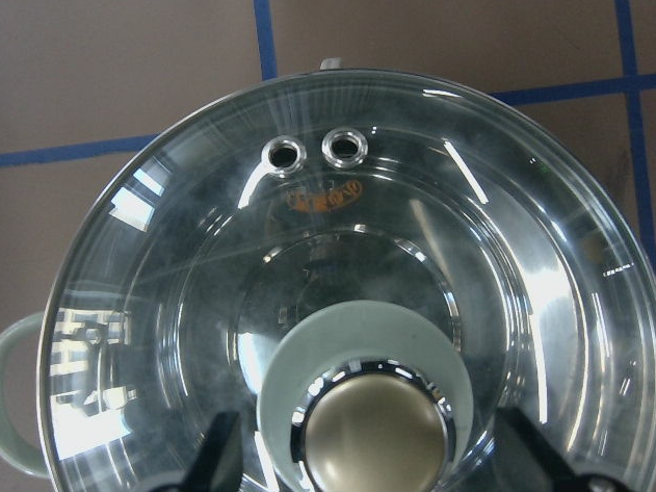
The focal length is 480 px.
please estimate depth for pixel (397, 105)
~19.3 cm
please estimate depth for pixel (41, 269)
~31.6 cm
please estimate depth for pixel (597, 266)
~18.7 cm
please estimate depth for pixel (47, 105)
~31.4 cm
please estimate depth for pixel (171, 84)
~31.5 cm
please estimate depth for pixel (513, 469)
~13.2 cm
